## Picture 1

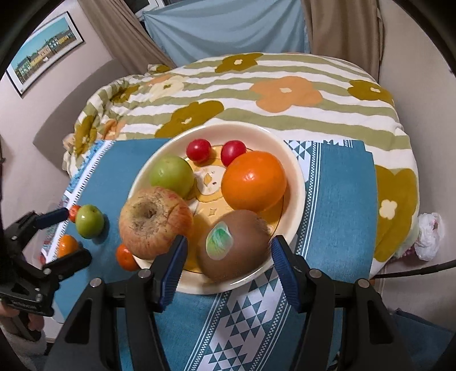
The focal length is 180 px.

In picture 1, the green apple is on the left.
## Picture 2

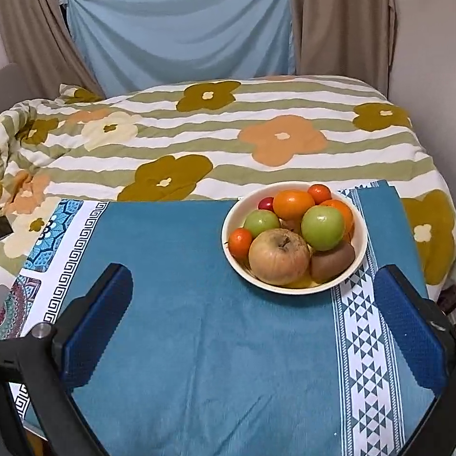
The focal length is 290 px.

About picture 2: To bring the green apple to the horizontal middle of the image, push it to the left.
